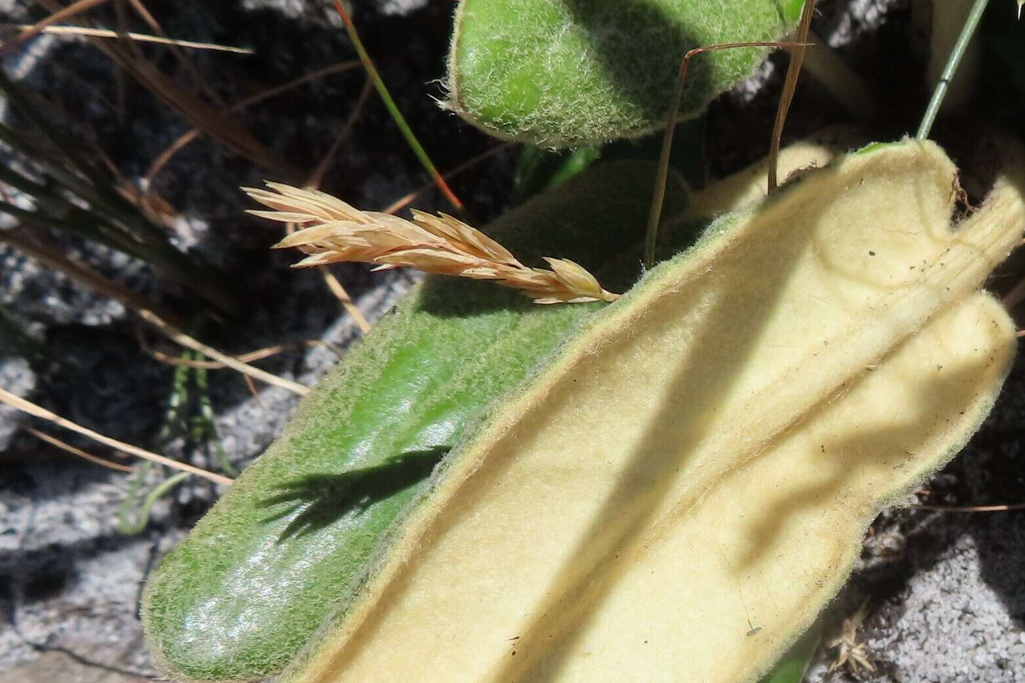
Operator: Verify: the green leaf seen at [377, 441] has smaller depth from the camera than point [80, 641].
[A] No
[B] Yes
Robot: B
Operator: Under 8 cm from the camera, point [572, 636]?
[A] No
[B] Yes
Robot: A
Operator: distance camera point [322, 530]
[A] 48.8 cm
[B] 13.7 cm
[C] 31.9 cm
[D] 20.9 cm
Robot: B
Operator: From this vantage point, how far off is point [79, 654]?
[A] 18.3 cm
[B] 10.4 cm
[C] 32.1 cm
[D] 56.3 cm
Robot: A
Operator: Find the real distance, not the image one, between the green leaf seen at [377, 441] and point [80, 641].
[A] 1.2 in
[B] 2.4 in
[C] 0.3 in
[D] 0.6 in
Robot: B
